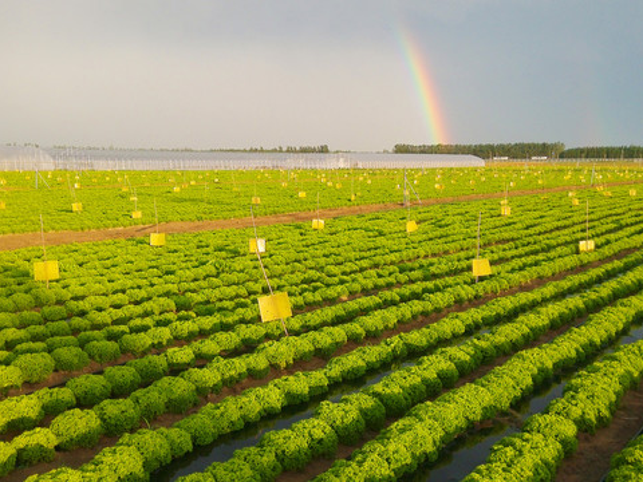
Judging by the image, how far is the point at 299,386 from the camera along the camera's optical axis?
10977 mm

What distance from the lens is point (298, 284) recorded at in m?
19.6

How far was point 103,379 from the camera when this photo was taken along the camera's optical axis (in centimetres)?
1087

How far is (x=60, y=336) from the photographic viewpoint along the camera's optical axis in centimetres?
1325

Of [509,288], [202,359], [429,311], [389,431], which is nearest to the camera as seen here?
[389,431]

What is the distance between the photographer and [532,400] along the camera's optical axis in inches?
461

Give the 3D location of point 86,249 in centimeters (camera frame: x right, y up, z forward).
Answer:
(-1087, -40, 2417)

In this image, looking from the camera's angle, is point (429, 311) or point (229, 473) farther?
point (429, 311)

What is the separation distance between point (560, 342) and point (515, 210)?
1213 inches

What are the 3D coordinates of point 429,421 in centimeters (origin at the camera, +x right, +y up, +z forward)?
(180, -304, 938)

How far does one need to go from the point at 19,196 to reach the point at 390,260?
39101 mm

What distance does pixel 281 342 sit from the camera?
12.9 m

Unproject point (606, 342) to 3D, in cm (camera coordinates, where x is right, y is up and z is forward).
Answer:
(717, -257, 1454)

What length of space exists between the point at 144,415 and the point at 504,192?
5750 centimetres

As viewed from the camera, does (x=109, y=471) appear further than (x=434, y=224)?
No

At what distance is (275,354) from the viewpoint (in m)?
12.4

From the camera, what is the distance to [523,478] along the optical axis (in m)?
7.97

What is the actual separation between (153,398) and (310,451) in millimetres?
3280

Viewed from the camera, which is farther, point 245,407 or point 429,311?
point 429,311

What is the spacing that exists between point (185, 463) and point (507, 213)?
101 ft

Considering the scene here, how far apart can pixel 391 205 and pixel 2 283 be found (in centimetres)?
3479

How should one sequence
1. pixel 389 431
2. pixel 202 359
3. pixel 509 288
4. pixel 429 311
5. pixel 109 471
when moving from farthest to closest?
pixel 509 288, pixel 429 311, pixel 202 359, pixel 389 431, pixel 109 471

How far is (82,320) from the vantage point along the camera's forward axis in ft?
47.6
